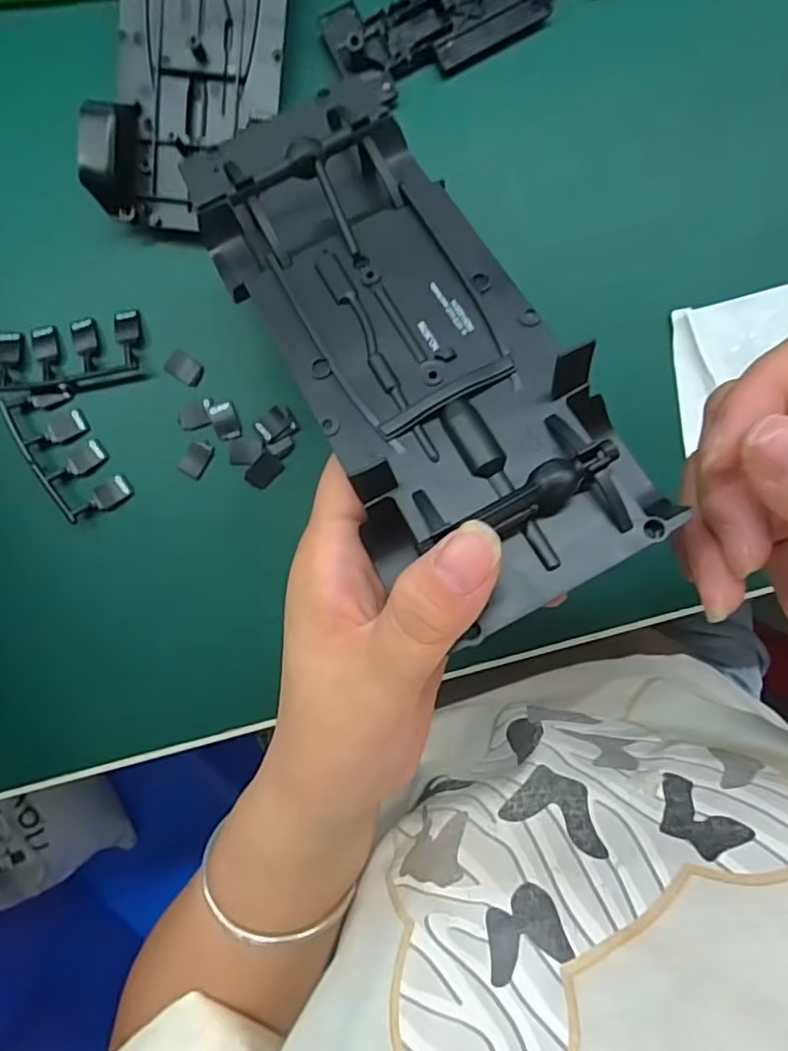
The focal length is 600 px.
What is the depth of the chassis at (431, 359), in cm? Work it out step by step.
Endpoints: (292, 108), (562, 596)
Physical span ≈ 15.4 cm
Span in pixels = √((562 − 292)² + (596 − 108)²) = 558 px
Depth = focal length × physical span / span in pixels = 600 × 15.4 / 558 = 16.6 cm
